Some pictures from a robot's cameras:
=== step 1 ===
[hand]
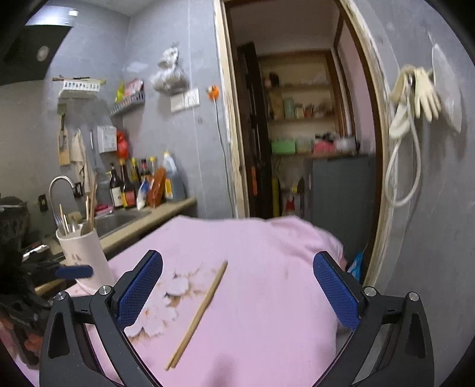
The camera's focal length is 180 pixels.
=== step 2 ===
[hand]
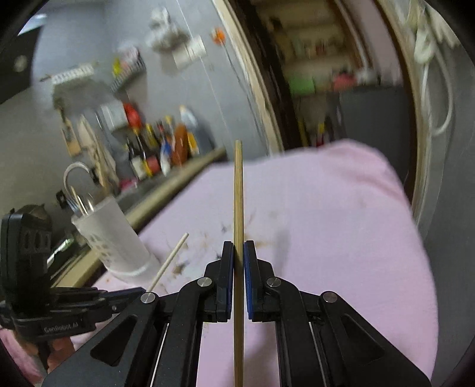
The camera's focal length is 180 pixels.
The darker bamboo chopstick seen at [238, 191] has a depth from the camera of 139 mm.
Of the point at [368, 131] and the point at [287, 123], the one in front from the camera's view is the point at [368, 131].
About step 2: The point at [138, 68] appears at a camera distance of 687 mm.
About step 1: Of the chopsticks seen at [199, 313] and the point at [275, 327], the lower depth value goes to the point at [275, 327].
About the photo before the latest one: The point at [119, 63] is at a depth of 830 mm.
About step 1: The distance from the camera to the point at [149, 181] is 862 mm.
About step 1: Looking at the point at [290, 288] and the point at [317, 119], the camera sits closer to the point at [290, 288].
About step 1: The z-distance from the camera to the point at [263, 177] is 1605 mm.
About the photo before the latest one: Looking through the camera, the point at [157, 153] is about 942 mm away.
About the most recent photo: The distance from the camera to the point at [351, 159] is 287 mm.
